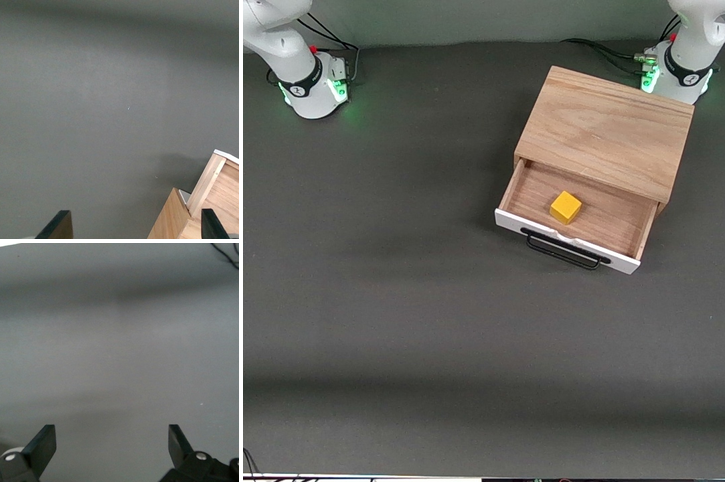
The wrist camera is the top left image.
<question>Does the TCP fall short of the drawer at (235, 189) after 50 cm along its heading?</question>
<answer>No</answer>
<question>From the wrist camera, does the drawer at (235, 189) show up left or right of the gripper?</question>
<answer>Right</answer>
